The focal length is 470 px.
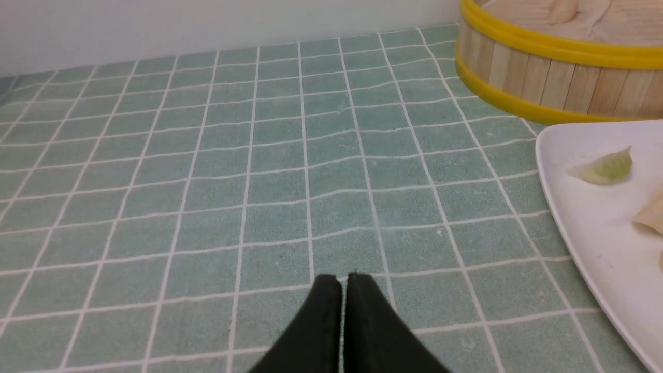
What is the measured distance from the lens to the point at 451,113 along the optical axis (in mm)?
422

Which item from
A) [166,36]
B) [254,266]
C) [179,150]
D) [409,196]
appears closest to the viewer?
[254,266]

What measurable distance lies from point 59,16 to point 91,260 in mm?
343

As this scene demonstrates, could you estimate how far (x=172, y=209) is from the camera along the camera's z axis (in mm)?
354

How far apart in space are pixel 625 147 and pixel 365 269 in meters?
0.219

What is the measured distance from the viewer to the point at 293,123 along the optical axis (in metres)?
0.432

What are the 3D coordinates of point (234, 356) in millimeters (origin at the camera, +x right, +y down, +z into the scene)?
(-54, 91, 259)

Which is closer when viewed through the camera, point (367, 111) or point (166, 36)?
point (367, 111)

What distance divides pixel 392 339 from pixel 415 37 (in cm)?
51.2

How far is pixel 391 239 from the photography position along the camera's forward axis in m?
0.313

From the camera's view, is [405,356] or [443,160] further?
[443,160]

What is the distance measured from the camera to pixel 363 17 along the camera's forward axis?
55.3 centimetres

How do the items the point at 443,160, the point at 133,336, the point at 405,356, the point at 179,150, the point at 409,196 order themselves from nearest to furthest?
the point at 405,356, the point at 133,336, the point at 409,196, the point at 443,160, the point at 179,150

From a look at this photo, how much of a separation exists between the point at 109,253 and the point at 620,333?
0.312 metres

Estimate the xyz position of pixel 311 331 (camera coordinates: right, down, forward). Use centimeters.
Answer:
(-0.4, 2.6, 8.6)

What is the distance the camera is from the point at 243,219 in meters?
0.340

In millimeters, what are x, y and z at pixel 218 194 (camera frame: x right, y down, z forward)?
(-89, 2, 363)

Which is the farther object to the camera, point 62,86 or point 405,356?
point 62,86

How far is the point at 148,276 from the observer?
307mm

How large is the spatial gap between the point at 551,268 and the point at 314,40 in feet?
1.285

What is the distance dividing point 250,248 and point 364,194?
0.305 ft

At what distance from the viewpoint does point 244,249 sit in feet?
1.040

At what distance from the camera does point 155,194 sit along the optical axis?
370 mm
